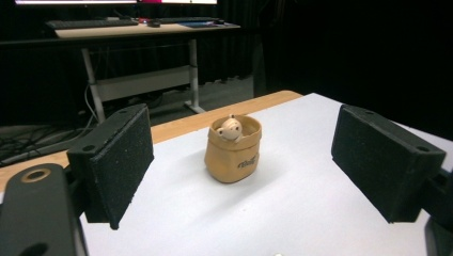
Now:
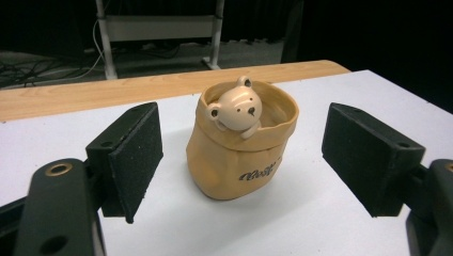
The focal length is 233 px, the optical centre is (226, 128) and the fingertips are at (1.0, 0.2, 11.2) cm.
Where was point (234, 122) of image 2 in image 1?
[230, 135]
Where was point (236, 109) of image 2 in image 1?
[230, 129]
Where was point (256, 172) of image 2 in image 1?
[246, 161]
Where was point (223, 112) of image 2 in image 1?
[225, 131]
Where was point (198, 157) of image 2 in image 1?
[213, 161]
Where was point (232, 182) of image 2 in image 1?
[234, 169]
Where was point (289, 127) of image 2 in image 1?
[257, 134]
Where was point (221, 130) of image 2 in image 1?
[224, 141]
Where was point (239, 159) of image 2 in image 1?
[236, 155]
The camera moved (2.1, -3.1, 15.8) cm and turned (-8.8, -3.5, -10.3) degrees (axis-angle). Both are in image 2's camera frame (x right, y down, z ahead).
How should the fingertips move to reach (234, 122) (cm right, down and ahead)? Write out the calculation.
Same point in image 1: (230, 135)
Lens distortion: small
Corrected for the turn = (230, 135) rotated by (8.8, 3.5, 10.3) degrees = (246, 101)
Shift in y = 101 - 122 = -21 px
Pixels from centre = 101 - 128 = -27 px
Depth = (focal length * move down - pixels from centre * move ahead) / shift = (233 * (-3.1) - (-27) * 15.8) / (-21) = (-722.3 - (-426.6)) / (-21) = -295.7 / (-21) = 14.1 cm
Right of the camera = (x - centre x) * depth / focal length = (234 - 226) * 14.1 / 233 = 0.5 cm
Down from the camera = (y - centre y) * depth / focal length = (122 - 128) * 14.1 / 233 = -0.4 cm
Offset = (right, down, depth) - fingertips = (0.5, -0.4, 14.1) - (1.0, 0.2, 11.2) = (-0.5, -0.6, 2.9) cm
Between the fingers? no
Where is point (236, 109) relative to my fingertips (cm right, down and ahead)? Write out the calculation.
Same point in image 1: (230, 129)
Lens distortion: small, but the shift is too small to rely on once the turn is undone
Estimated depth ≈ 13.4 cm
Right of the camera = (x - centre x) * depth / focal length = (236 - 226) * 13.4 / 233 = 0.6 cm
Down from the camera = (y - centre y) * depth / focal length = (109 - 128) * 13.4 / 233 = -1.1 cm
Offset = (right, down, depth) - fingertips = (0.6, -1.1, 13.4) - (1.0, 0.2, 11.2) = (-0.4, -1.3, 2.2) cm
Between the fingers? no
